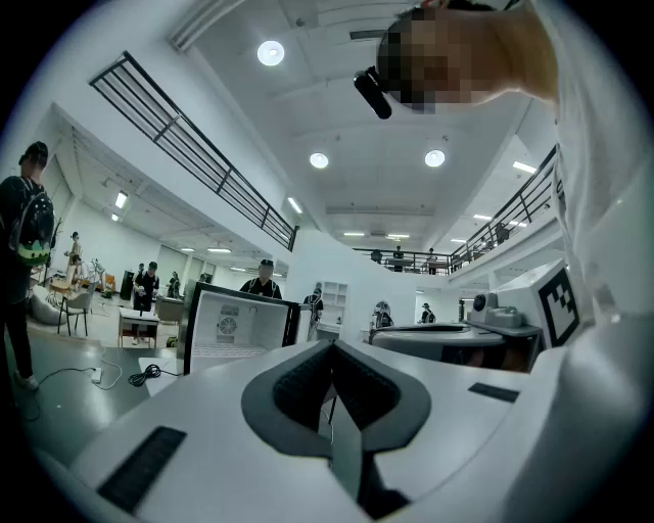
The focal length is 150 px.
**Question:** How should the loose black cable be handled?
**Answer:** Grip the coiled bundle gently and lift it without tugging on the cable.

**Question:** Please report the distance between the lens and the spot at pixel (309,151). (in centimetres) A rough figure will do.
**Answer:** 370 centimeters

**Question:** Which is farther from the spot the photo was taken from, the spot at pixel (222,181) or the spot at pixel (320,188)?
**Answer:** the spot at pixel (320,188)

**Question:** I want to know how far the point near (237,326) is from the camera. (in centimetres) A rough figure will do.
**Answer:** 67 centimeters

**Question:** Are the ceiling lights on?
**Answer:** Yes, the ceiling lights are glowing.

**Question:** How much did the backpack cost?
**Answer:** Can't tell from the photo.

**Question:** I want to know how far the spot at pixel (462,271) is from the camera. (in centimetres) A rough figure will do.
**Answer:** 375 centimeters

